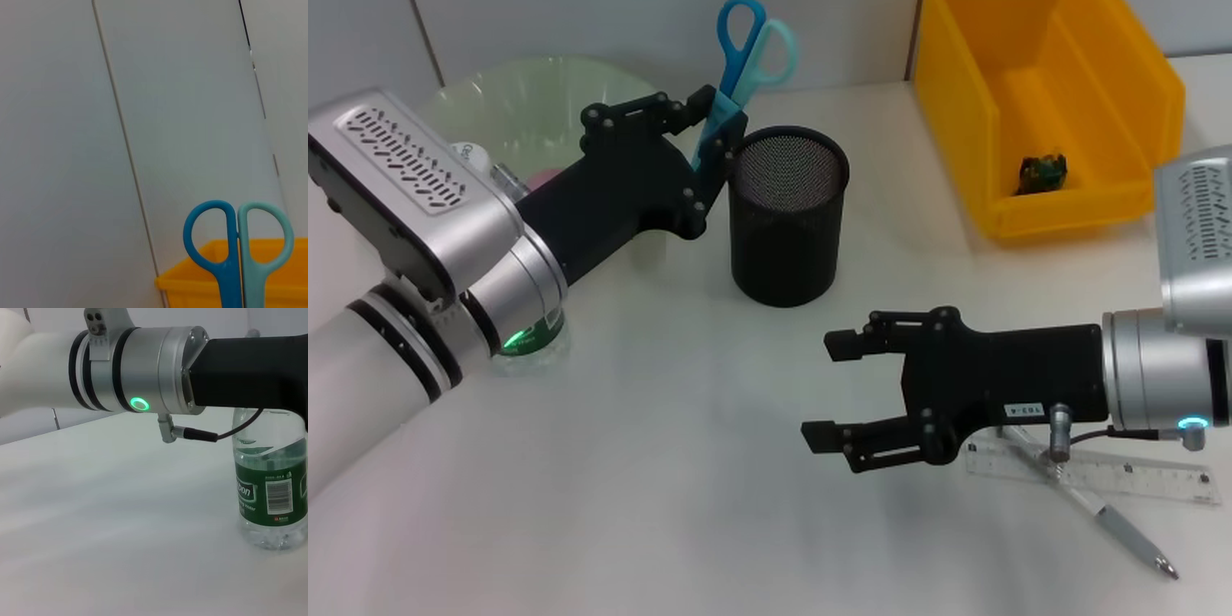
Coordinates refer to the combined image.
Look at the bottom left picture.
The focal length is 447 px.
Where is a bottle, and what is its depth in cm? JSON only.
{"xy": [271, 482], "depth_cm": 36.8}
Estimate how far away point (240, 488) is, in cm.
39.3
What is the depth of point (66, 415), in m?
0.80
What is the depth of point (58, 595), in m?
0.39
